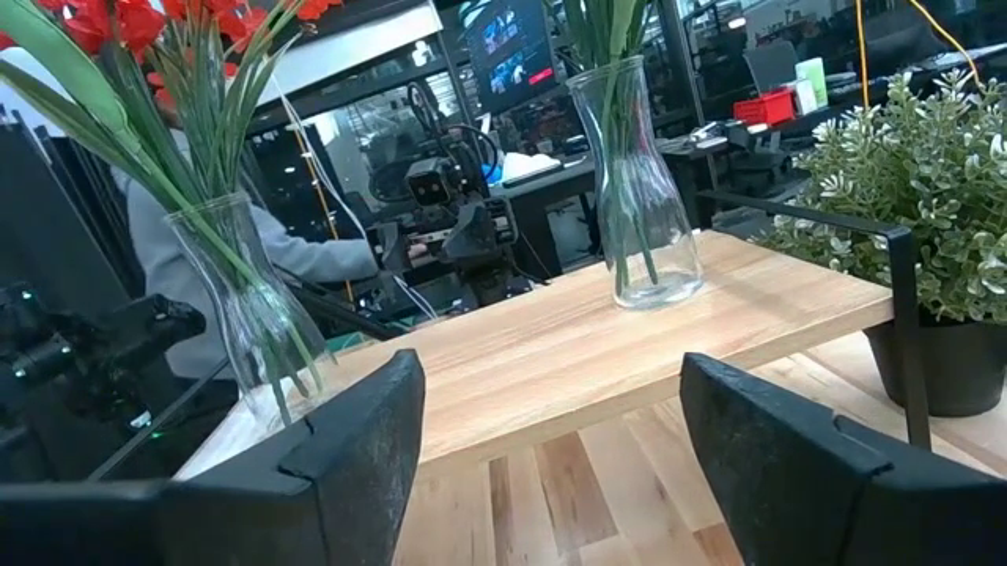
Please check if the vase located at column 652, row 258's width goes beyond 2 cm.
Yep

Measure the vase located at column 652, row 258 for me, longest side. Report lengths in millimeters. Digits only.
143

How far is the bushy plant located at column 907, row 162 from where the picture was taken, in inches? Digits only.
11.8

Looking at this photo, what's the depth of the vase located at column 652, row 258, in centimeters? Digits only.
31.8

